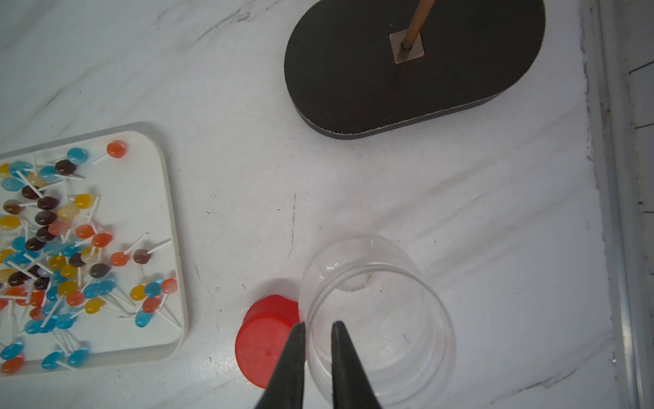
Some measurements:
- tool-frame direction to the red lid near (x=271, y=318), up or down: down
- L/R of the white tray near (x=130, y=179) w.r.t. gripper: left
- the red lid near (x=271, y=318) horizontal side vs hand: left
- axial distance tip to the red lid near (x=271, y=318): 74 millimeters
